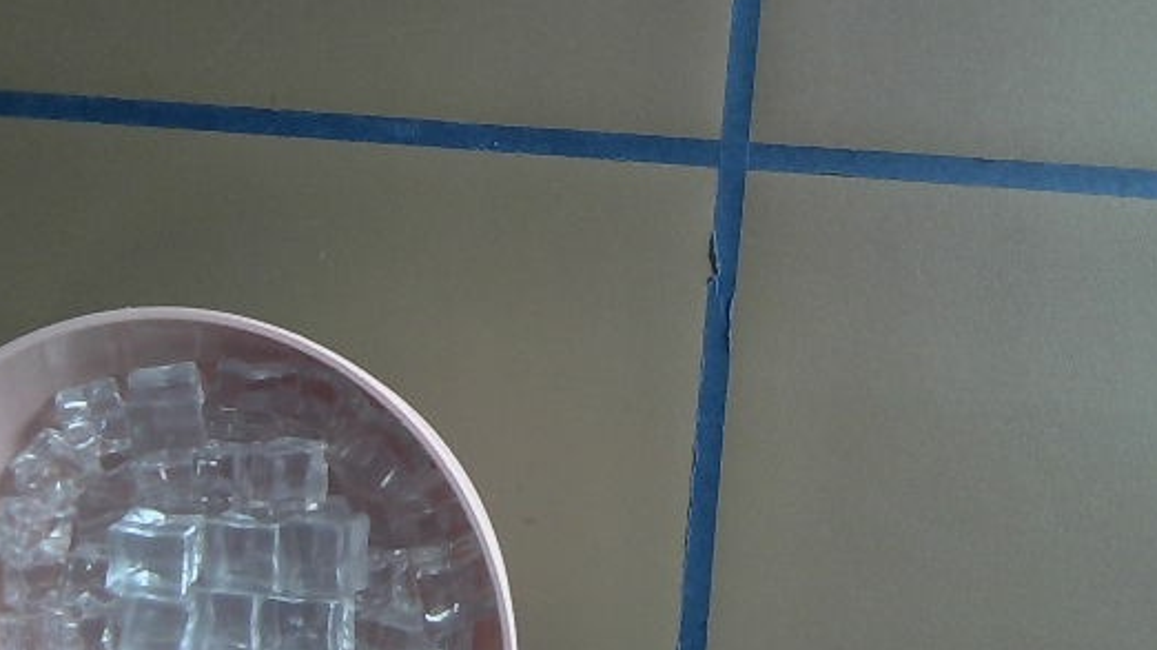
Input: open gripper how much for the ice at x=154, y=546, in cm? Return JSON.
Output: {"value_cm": 2.8}
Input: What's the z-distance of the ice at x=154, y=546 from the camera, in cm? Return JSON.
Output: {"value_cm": 32.3}
